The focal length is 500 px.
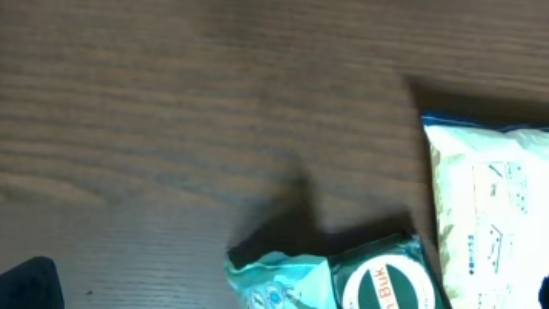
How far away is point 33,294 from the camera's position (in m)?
0.094

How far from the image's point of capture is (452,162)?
275 millimetres

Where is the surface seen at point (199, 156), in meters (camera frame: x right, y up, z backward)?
(-0.047, 0.000, -0.318)

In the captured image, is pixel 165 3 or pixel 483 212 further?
pixel 165 3

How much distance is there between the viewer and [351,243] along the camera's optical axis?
32.4 centimetres

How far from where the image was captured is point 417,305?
11.91 inches

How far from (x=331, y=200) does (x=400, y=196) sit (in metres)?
0.046

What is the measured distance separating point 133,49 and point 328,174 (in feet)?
0.483

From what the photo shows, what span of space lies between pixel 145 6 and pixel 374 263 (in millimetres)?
213

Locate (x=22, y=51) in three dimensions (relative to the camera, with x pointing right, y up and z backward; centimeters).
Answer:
(-15.7, 6.4, -31.2)

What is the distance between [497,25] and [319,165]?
0.156m

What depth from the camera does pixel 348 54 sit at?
323 millimetres

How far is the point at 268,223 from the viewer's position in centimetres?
32.1

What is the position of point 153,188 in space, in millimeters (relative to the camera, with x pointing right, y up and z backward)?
(-75, -20, -317)

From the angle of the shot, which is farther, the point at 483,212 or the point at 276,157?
the point at 276,157

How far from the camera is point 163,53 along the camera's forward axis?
12.46 inches

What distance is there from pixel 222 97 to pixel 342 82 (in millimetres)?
78

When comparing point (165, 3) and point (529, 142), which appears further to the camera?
point (165, 3)

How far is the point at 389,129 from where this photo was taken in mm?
325

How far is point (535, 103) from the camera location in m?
0.330
